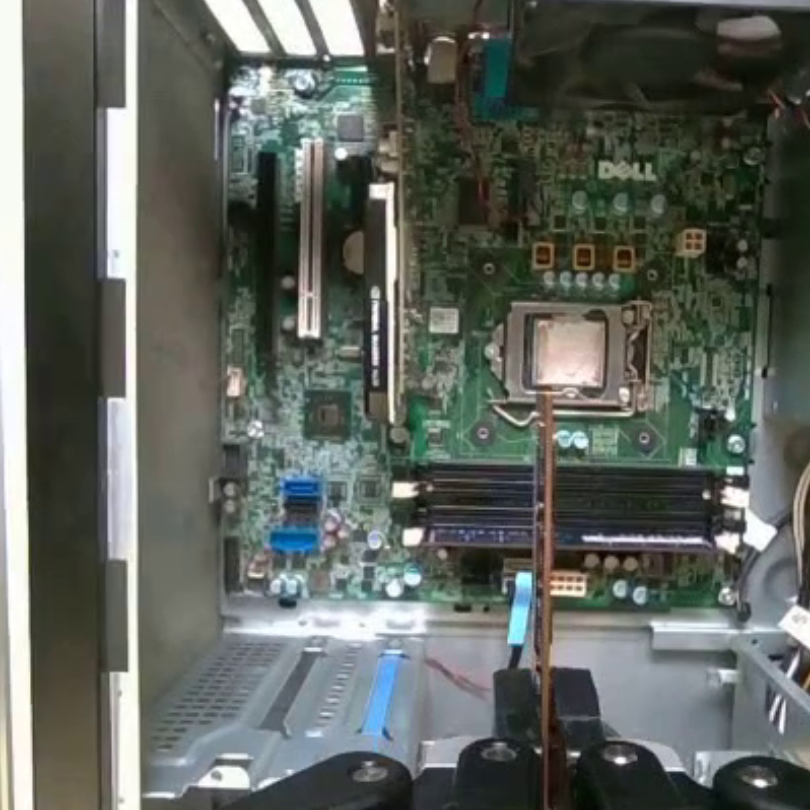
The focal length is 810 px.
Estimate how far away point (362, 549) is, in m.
0.38
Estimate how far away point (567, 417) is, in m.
0.37
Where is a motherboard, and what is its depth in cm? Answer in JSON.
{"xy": [449, 256], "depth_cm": 36.7}
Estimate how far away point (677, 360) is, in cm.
37.3
